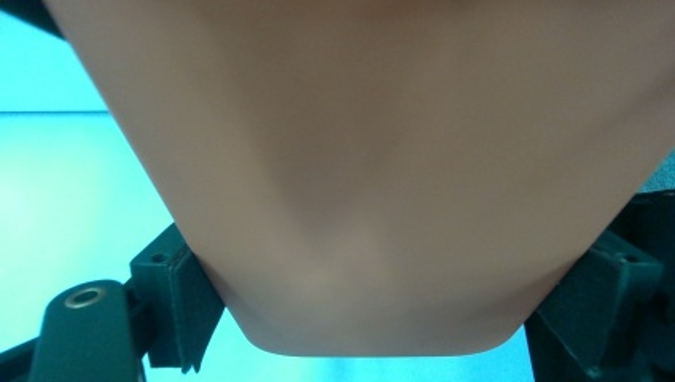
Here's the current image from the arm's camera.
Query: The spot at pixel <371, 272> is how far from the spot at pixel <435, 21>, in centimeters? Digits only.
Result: 4.6
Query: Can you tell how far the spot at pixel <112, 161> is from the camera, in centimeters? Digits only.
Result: 22.9
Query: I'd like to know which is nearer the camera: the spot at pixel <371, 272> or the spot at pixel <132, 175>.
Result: spot at pixel <371, 272>
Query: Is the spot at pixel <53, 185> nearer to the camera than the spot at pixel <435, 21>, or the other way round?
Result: spot at pixel <435, 21>
